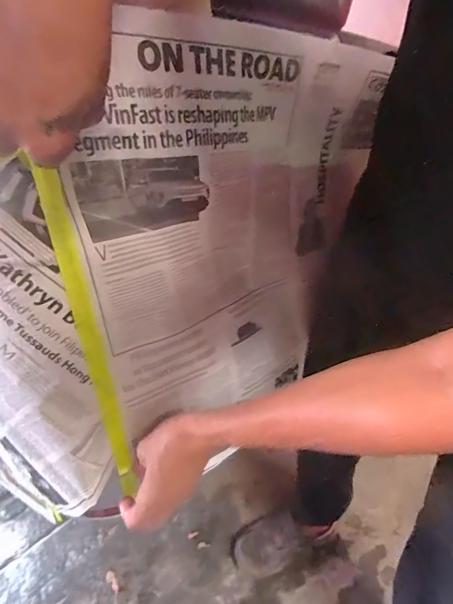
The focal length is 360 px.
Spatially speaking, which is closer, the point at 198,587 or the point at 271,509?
the point at 198,587

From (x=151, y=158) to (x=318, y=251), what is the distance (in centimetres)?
31.6

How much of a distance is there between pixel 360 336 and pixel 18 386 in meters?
0.441

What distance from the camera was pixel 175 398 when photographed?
1.509 ft

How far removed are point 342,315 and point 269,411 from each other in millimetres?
268

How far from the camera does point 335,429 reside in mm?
287

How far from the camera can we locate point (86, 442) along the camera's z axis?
0.414 metres

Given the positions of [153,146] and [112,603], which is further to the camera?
[112,603]

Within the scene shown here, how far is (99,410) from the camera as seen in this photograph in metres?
0.409

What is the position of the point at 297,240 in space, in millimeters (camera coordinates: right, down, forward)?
(114, -98, 552)

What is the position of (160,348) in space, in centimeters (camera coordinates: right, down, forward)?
(-7.4, 5.3, 42.0)

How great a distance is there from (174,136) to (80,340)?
23.0cm

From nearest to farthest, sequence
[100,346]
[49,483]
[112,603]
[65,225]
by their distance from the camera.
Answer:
[65,225]
[100,346]
[49,483]
[112,603]

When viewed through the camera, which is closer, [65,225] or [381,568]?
[65,225]

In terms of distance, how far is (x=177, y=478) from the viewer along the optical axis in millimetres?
390

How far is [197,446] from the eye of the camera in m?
0.387

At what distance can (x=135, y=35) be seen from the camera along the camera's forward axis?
316 mm

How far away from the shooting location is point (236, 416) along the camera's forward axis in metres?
0.362

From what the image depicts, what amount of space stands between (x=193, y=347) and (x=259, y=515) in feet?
2.236

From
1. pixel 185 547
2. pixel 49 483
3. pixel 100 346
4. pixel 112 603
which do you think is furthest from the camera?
pixel 185 547

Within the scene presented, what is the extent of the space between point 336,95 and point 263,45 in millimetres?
133

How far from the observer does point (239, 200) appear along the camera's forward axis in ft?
1.471

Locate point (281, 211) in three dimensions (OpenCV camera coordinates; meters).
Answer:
(0.083, -0.133, 0.514)
